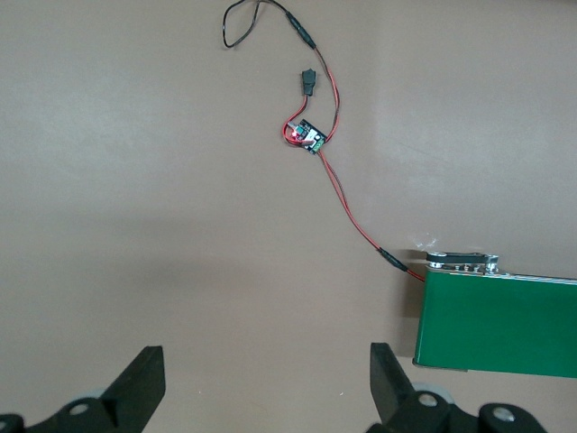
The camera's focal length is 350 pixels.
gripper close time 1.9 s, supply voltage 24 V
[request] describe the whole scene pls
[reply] The view is of a mostly bare beige-grey surface with a small wired circuit board near the upper middle. Red and black leads run from it, one pair heading toward a green rectangular object with a metallic top edge at the right. Two black gripper fingers poke in along the bottom.
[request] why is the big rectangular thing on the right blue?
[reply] It's green, not blue.
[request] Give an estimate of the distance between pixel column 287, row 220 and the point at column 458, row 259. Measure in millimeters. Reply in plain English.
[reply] The straight-line distance between pixel column 287, row 220 and the point at column 458, row 259 is 273 millimetres.
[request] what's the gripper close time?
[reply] The gripper close time is 1.9 s.
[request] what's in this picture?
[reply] A small circuit board with red and black wires lies on a plain beige-grey surface, with a green boxy object at the right and dark gripper fingers at the bottom.
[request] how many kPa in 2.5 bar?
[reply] 2.5 bar is 250 kPa.
